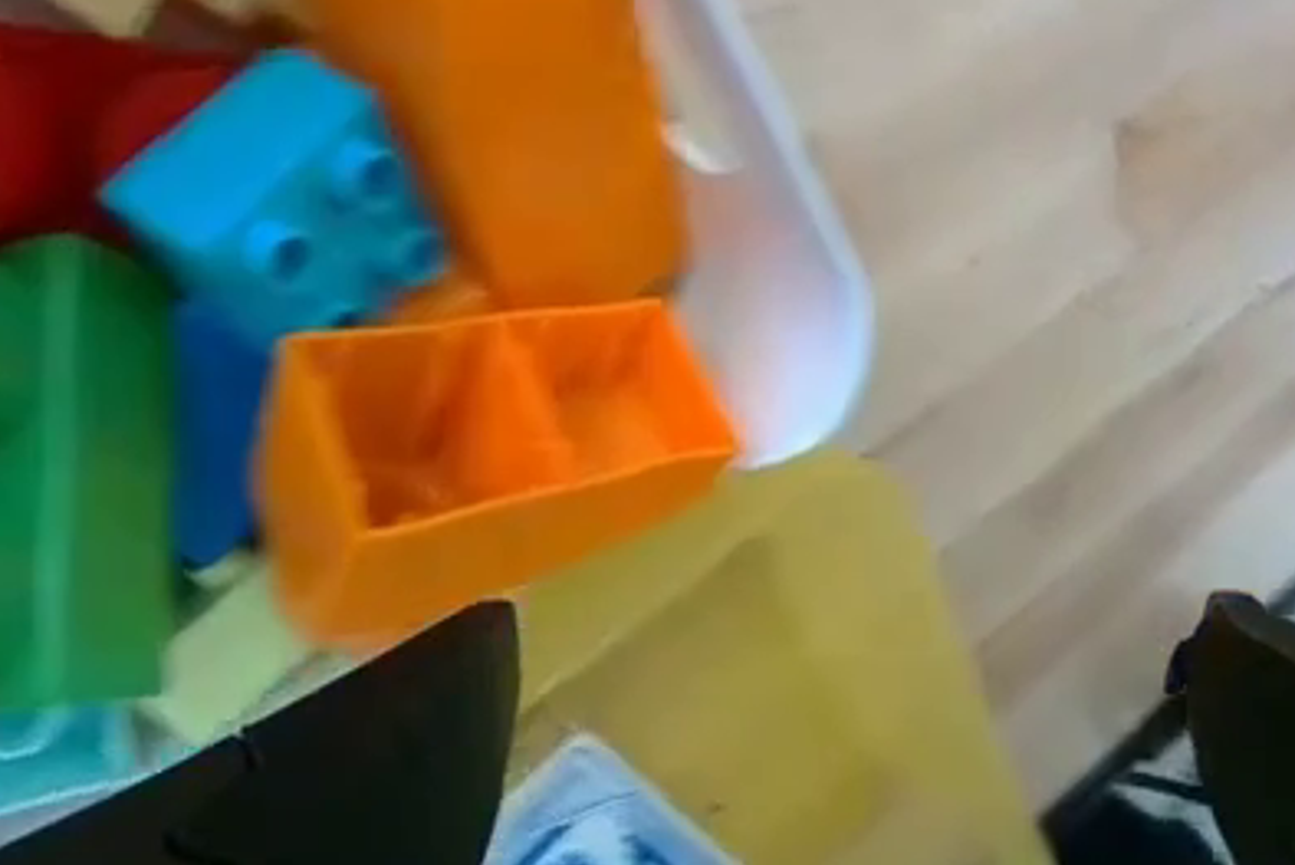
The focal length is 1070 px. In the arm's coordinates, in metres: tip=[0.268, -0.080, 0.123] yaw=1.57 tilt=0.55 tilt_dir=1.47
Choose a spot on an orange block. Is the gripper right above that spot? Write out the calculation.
Orange block: at (488, 442)
Going straight down, the gripper lands at: (609, 450)
Gap right in the picture ~ -0.012 m
Gap up in the picture ~ -0.003 m
Picture right, in the arm's axes = (cos(yaw), sin(yaw)) = (cos(1.57), sin(1.57)) = (0.001, 1.000)
Picture up, in the arm's axes = (-sin(yaw), cos(yaw)) = (-1.000, 0.001)
Move = gap right * picture right + gap up * picture up = -0.012 * (0.001, 1.000) + (-0.003) * (-1.000, 0.001) = (0.003, -0.012) m
Goal = tip + move = (0.268, -0.080) + (0.003, -0.012) = (0.271, -0.092) m
Distance to move = sqrt(0.003**2 + (-0.012)**2) = 0.012 m
Lined up (within 0.02 m)? 0.012 < 0.02, so yes
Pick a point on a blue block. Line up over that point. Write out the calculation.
Blue block: at (267, 195)
Going straight down, the gripper lands at: (609, 450)
Gap right in the picture ~ -0.038 m
Gap up in the picture ~ 0.038 m
Picture right, in the arm's axes = (cos(yaw), sin(yaw)) = (cos(1.57), sin(1.57)) = (0.001, 1.000)
Picture up, in the arm's axes = (-sin(yaw), cos(yaw)) = (-1.000, 0.001)
Move = gap right * picture right + gap up * picture up = -0.038 * (0.001, 1.000) + 0.038 * (-1.000, 0.001) = (-0.038, -0.038) m
Goal = tip + move = (0.268, -0.080) + (-0.038, -0.038) = (0.230, -0.118) m
Distance to move = sqrt((-0.038)**2 + (-0.038)**2) = 0.054 m
Already lined up (within 0.02 m)? 0.054 >= 0.02, so no
